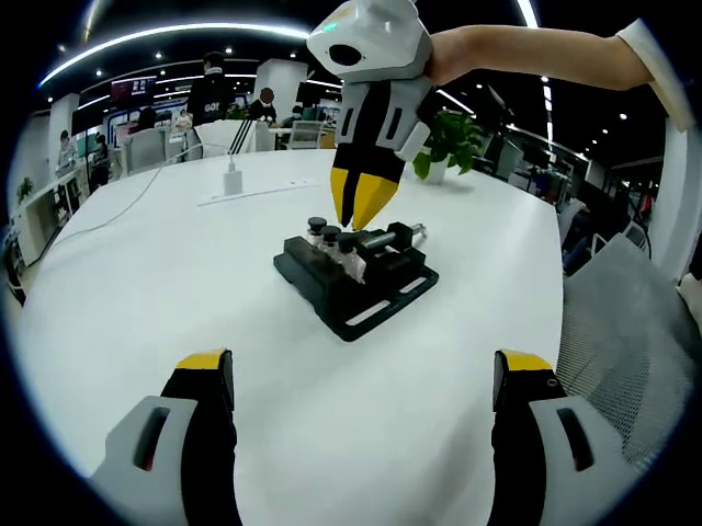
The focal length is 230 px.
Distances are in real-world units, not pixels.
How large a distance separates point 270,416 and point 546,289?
1.397 ft

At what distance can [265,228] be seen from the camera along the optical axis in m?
0.333

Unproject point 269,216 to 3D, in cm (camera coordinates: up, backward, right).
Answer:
(6.8, -37.0, -15.3)

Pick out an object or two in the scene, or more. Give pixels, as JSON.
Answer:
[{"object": "white sleeve", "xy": [653, 44]}]

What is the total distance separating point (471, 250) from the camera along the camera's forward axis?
1.229ft

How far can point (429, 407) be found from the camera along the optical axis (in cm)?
14.0

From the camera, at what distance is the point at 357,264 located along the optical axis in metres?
0.206

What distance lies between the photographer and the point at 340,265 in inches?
7.95

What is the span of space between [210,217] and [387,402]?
0.385 meters

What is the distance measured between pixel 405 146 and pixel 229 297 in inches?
8.12

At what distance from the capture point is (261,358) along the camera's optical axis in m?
0.155

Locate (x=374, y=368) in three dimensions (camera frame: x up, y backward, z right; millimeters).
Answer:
(-87, -166, 12)

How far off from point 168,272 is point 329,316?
20.5 cm

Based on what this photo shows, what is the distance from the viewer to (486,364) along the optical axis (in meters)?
0.176

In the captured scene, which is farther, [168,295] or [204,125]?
[204,125]

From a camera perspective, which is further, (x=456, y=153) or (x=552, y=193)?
(x=552, y=193)

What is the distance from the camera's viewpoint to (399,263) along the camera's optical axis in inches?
9.93

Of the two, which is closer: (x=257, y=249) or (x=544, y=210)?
(x=257, y=249)
